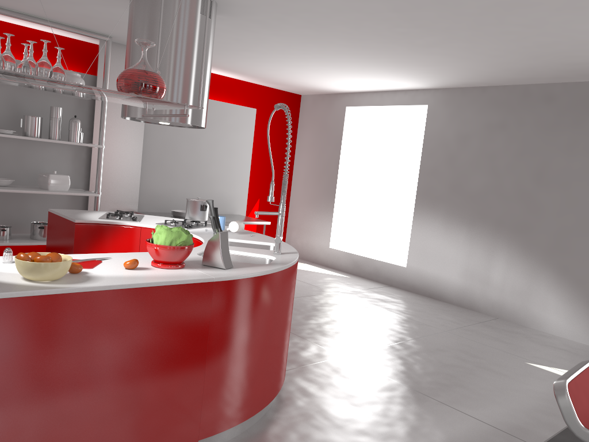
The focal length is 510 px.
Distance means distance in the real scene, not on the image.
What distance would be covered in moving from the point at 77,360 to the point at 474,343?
3.77 m

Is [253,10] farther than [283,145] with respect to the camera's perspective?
No

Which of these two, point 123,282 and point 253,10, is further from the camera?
point 253,10

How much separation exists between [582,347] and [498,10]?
3.40 m

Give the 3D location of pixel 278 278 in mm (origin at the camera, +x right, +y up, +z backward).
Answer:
(-85, -306, -2726)

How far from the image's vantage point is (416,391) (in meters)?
3.49

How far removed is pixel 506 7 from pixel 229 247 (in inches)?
93.4

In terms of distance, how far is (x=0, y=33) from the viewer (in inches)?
209

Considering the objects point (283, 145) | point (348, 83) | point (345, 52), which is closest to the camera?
point (345, 52)

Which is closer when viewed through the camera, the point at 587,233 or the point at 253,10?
the point at 253,10

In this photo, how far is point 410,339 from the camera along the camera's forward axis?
4606 mm

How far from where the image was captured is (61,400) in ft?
6.34

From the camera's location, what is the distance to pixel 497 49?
4331 millimetres

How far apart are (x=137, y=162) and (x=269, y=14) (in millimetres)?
2846

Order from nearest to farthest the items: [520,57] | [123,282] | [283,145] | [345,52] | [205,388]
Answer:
[123,282] < [205,388] < [520,57] < [345,52] < [283,145]

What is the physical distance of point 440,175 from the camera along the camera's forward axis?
20.7 feet

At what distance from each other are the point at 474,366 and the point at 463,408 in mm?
891

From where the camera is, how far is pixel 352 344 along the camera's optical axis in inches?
170

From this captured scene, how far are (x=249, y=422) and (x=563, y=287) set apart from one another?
393 centimetres

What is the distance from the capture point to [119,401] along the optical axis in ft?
6.87

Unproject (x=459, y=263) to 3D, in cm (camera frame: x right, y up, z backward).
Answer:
(198, -51, -611)

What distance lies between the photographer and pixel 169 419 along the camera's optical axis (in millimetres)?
2273

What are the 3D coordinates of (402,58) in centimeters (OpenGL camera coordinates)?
(106, 160, -501)
